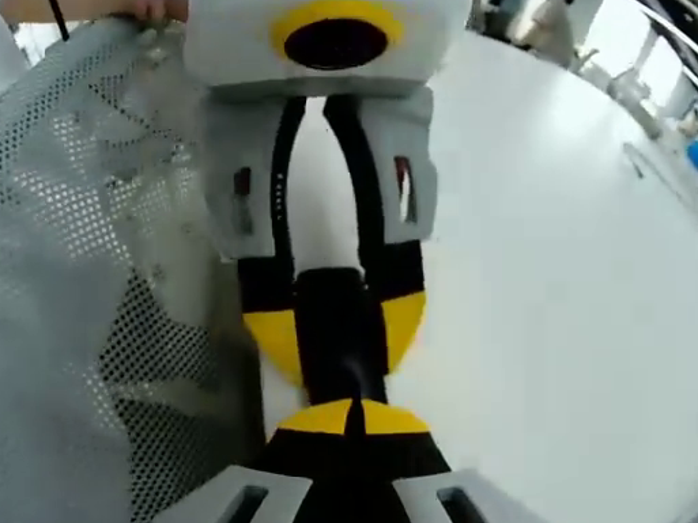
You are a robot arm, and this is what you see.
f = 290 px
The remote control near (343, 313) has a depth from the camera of 13.3 cm.
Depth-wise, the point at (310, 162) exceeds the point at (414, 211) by 9.8 cm.
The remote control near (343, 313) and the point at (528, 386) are 12.8 cm apart.
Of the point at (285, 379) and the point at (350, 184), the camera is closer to the point at (285, 379).
